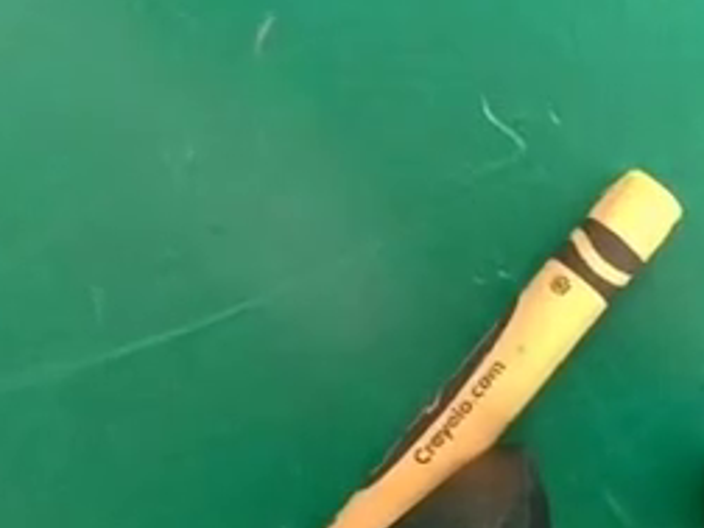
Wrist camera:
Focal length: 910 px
From where the picture was taken, pixel column 65, row 345 is about 11.1 cm away.
The photo places pixel column 74, row 361 at a depth of 11.0 cm.
The distance between the lens and pixel column 93, row 37 is 11.4 cm.
In this image, the depth of pixel column 641, row 384 is roughly 9.8 cm.
